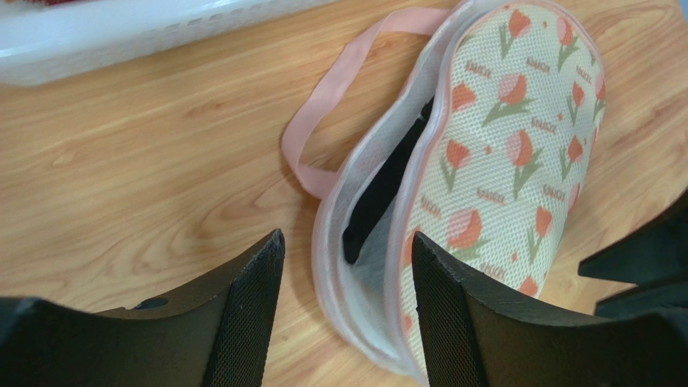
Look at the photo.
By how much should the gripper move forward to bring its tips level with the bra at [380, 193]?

0.072 m

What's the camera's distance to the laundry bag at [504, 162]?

0.237 m

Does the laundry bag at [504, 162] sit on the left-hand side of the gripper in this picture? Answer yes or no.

no

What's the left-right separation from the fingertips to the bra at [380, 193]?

0.021 m right

